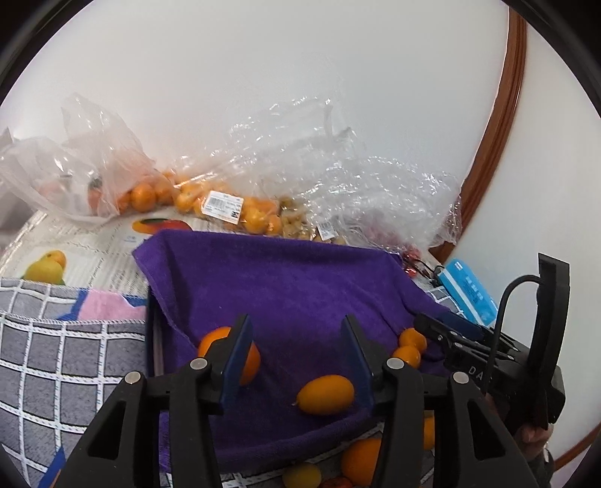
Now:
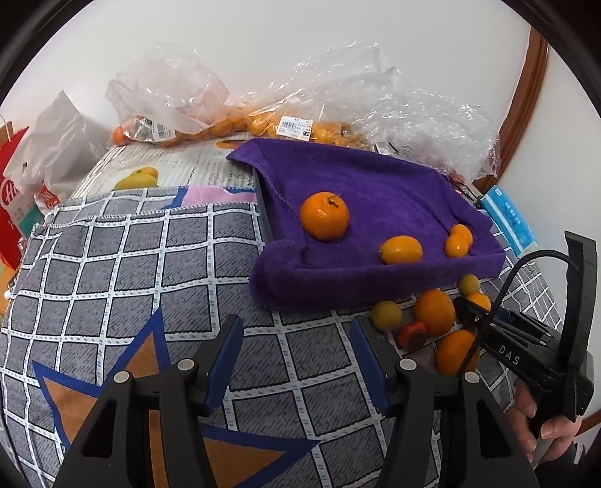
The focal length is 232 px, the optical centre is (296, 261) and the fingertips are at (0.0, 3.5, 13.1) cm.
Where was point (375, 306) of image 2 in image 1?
[288, 469]
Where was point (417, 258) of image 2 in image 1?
[348, 401]
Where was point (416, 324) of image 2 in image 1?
[340, 484]
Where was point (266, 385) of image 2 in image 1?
out of view
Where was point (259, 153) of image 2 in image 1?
[161, 257]
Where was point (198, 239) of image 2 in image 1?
[89, 372]
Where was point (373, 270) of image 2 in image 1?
[284, 446]
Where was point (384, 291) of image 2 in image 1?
[299, 455]
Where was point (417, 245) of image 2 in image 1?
[348, 386]
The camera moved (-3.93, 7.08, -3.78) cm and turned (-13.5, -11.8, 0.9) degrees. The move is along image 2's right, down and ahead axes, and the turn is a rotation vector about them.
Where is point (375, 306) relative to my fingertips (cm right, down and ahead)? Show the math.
Same point in image 1: (288, 469)
Lens distortion: too large to triangulate
Estimated depth ≈ 16.4 cm
Right of the camera ≈ 5.9 cm
Down from the camera ≈ 3.4 cm
Offset = (right, down, depth) - fingertips = (5.9, 3.4, 16.4) - (0.0, 3.5, 13.1) = (5.9, -0.1, 3.3) cm
Between the fingers? no
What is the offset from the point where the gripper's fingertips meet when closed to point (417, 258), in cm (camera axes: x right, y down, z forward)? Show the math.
Same point in image 1: (348, 401)
Lens distortion: too large to triangulate
Estimated depth ≈ 18.6 cm
Right of the camera ≈ 10.8 cm
Down from the camera ≈ -0.3 cm
Offset = (right, down, depth) - fingertips = (10.8, -0.3, 18.6) - (0.0, 3.5, 13.1) = (10.8, -3.8, 5.5) cm
Between the fingers? no
